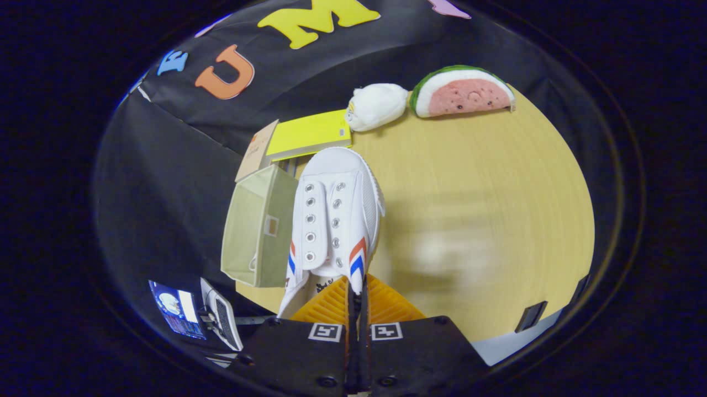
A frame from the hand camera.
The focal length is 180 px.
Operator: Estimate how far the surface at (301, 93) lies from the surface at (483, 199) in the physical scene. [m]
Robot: Around 0.617m.
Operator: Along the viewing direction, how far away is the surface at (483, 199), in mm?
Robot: The depth is 200mm.
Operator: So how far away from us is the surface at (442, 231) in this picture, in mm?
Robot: Approximately 213mm.
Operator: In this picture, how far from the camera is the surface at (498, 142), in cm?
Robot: It's roughly 21.4cm from the lens.
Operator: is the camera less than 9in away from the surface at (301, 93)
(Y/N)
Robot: N
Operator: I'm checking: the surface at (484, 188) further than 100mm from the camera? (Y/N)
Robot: Y
